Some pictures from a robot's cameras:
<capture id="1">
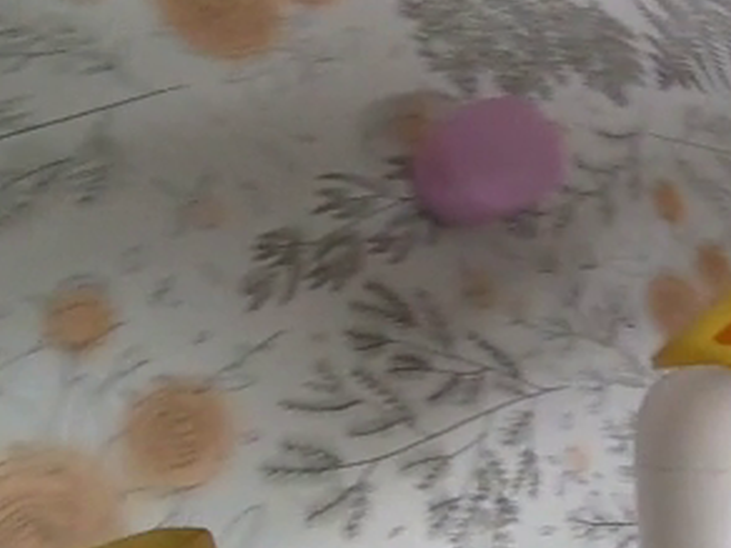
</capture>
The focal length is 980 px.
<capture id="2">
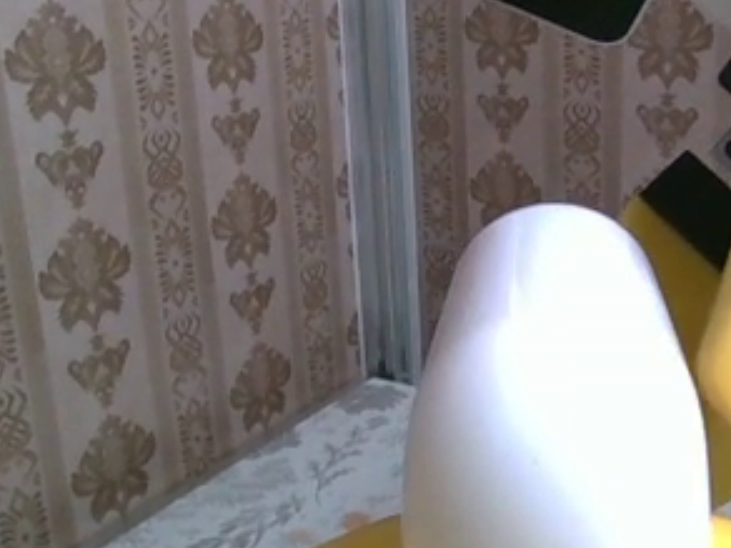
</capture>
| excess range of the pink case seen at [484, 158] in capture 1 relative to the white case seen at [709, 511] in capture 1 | 20 cm |
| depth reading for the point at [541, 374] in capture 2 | 7 cm |
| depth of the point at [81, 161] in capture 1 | 28 cm |
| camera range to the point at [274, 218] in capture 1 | 30 cm |
